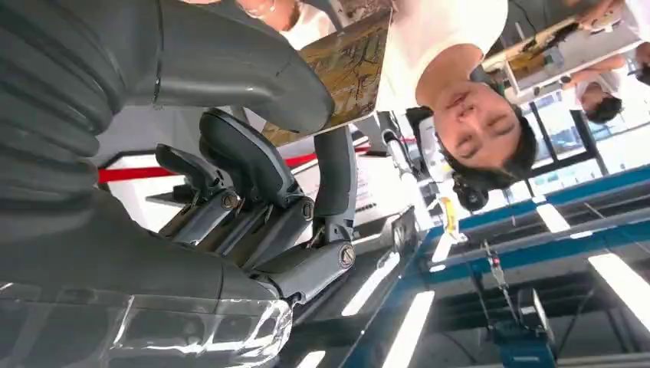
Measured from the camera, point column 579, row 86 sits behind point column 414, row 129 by 38 cm.
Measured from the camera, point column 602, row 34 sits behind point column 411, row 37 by 145 cm.
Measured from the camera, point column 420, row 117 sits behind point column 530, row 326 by 33 cm.
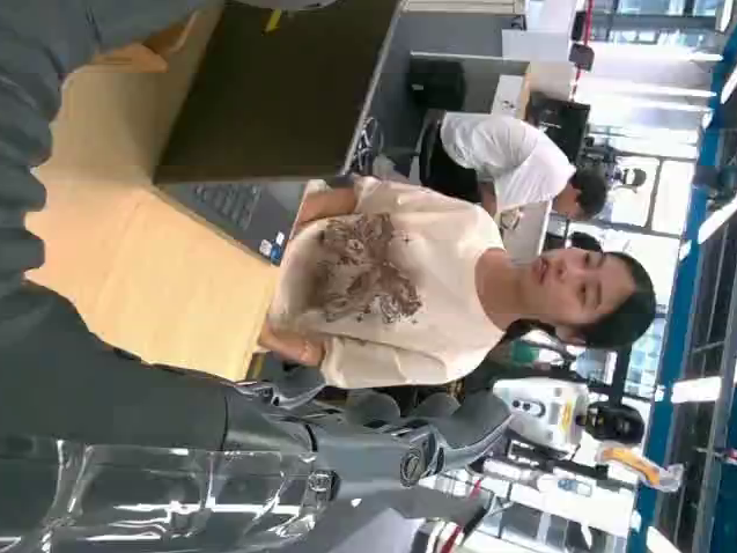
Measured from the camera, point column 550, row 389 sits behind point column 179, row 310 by 151 cm.
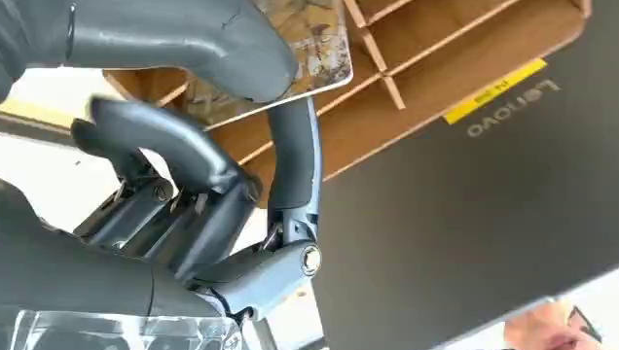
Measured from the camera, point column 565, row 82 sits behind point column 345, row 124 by 5 cm.
